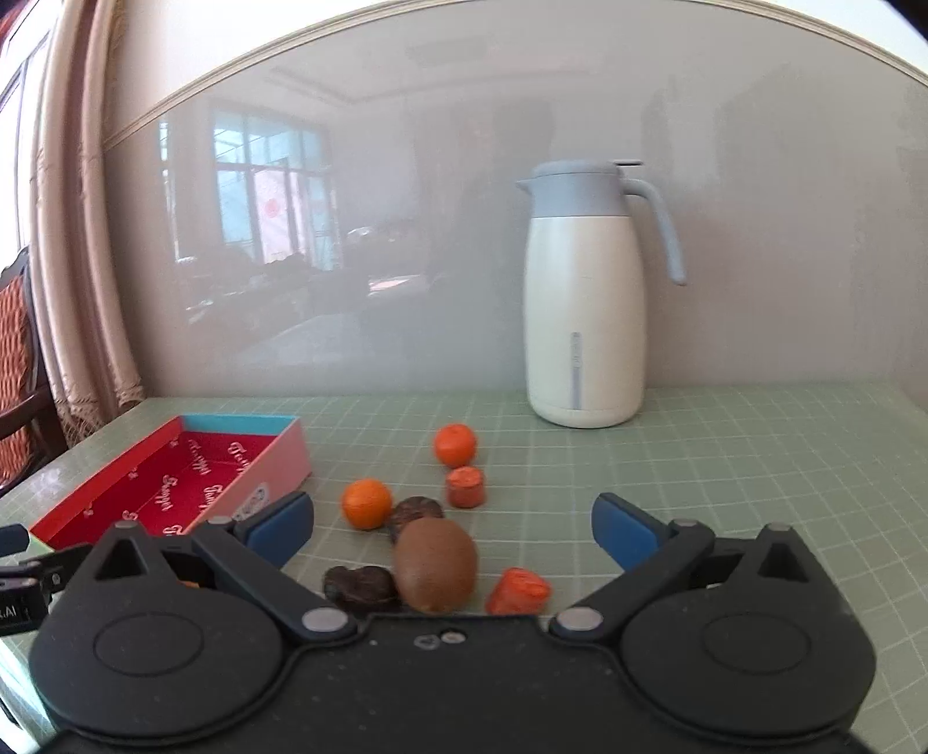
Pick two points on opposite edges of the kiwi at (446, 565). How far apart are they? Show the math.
Actual size ≈ 4.9 cm
Opposite edges: (392, 565), (478, 565)
Size in the image = 478 − 392 = 86 px
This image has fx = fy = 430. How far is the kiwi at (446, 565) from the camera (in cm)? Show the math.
Distance from the camera = focal length × actual size ÷ size in the image = 430 × 4.9 ÷ 86 = 24.5 cm
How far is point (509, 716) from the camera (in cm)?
3.9
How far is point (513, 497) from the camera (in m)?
0.339
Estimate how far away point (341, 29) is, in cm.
42.8
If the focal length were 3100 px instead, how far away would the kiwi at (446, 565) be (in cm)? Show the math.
Distance from the camera = focal length × actual size ÷ size in the image = 3100 × 4.9 ÷ 86 = 176.6 cm
